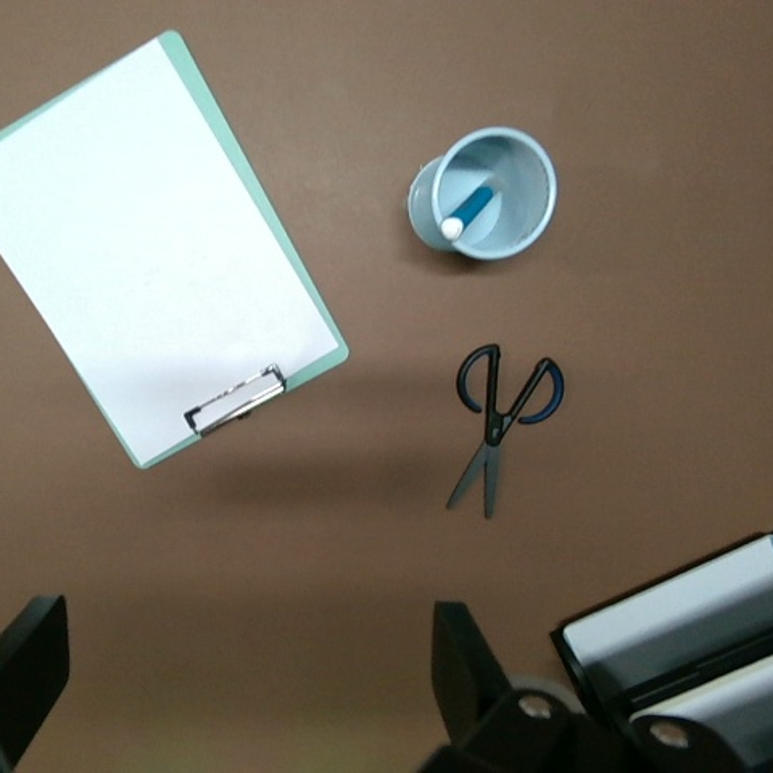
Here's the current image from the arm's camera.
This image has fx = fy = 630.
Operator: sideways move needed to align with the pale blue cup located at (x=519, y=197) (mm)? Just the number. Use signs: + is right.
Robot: +188
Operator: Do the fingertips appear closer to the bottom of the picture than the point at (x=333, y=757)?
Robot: no
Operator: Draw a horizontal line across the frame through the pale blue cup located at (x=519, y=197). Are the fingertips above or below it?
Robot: below
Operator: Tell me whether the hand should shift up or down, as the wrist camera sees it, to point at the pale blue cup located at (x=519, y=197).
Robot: up
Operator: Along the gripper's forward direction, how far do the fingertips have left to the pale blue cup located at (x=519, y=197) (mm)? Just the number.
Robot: 342
